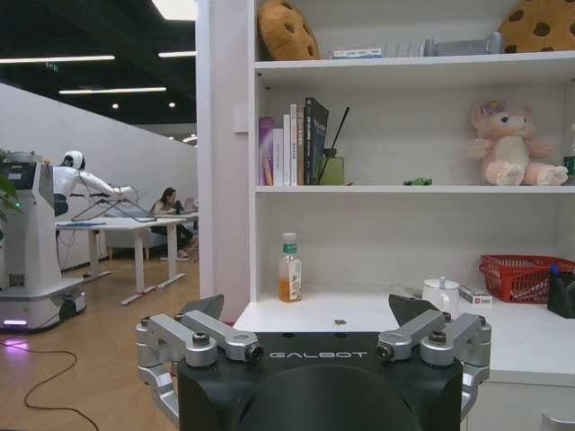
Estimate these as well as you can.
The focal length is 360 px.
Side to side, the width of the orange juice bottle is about 6.7 centimeters.
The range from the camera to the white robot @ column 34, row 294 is 261.8 centimeters.
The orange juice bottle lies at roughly 103.8 centimeters from the camera.
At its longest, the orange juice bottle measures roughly 20.5 centimeters.
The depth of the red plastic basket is 101.9 centimeters.
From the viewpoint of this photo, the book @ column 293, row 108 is 103.8 centimeters away.
